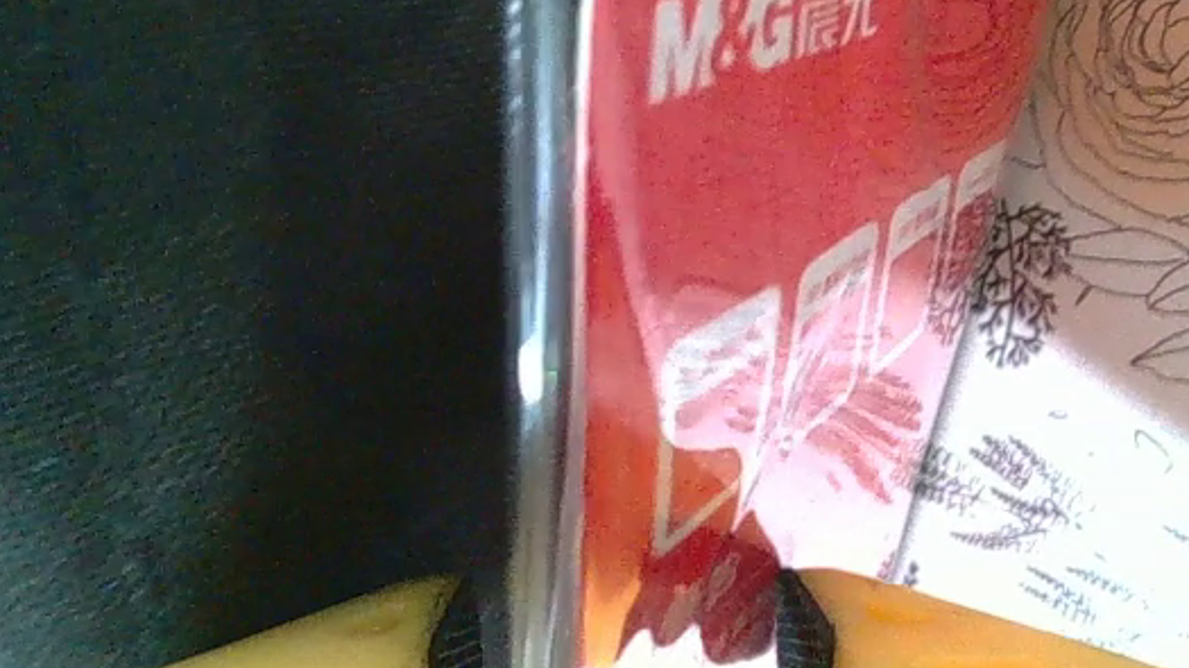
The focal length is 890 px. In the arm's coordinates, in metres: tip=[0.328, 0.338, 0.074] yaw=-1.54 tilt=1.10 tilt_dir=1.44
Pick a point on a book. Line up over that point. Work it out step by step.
Book: pixel (793, 186)
Going straight down, the gripper lands at: (849, 533)
Offset right in the picture: about 0.011 m, ignoring height (the point only appears left of the landing spot because of the viewpoint)
Offset up in the picture: about 0.047 m
Picture right, in the arm's axes = (cos(yaw), sin(yaw)) = (cos(-1.54), sin(-1.54)) = (0.031, -1.000)
Picture up, in the arm's axes = (-sin(yaw), cos(yaw)) = (1.000, 0.031)
Move = offset right * picture right + offset up * picture up = 0.011 * (0.031, -1.000) + 0.047 * (1.000, 0.031) = (0.047, -0.010) m
New position = tip + move = (0.328, 0.338) + (0.047, -0.010) = (0.375, 0.328) m
Length of the move = sqrt(0.047^2 + (-0.010)^2) = 0.048 m
Lined up to begin with (within 0.02 m)? 0.048 >= 0.02, so no
